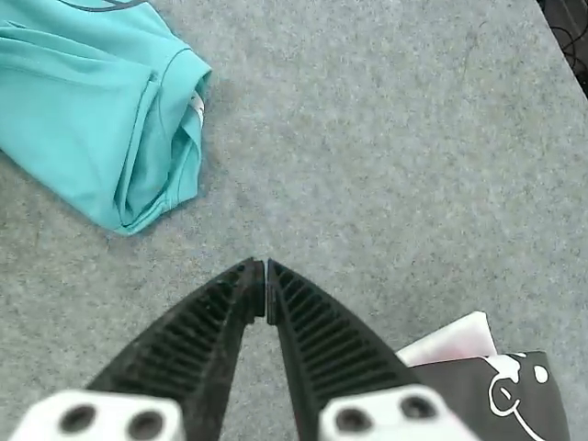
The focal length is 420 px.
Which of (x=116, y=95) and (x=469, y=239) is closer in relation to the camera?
(x=116, y=95)

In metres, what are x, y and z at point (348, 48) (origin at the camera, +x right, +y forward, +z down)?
(0.045, 0.311, -0.124)

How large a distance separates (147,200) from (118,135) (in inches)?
1.80

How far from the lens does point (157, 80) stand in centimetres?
27.6

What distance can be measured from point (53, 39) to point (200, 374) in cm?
26.1

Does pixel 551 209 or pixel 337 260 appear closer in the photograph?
pixel 337 260

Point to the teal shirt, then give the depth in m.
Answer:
(102, 102), 0.271 m

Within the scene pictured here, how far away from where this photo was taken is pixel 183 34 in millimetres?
282

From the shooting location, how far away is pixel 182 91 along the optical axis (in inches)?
10.95

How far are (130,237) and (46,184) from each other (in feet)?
0.198

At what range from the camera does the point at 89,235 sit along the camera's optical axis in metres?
0.272

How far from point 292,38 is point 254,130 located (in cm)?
7.2

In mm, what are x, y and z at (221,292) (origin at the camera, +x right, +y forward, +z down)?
(-19, 116, 21)

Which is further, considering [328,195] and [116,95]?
[328,195]

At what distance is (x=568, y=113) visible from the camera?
14.30 inches

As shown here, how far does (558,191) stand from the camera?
363mm

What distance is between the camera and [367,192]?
1.045ft

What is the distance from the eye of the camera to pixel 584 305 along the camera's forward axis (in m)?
0.375
